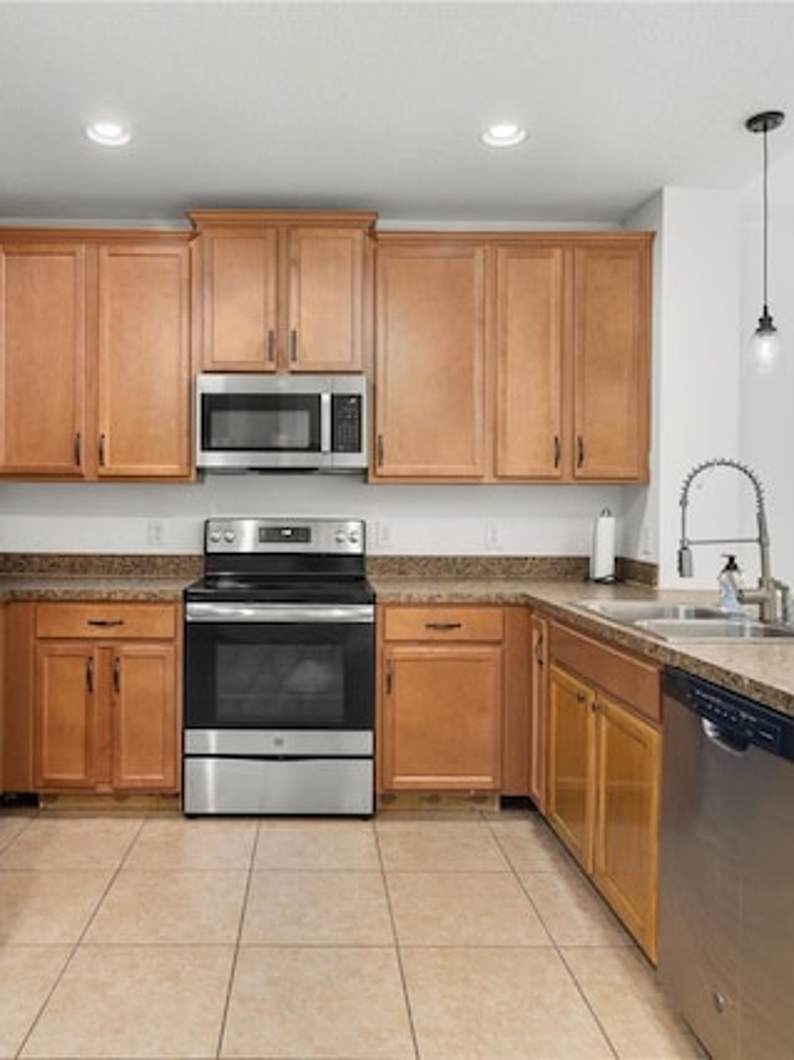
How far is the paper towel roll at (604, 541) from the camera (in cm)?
368.6
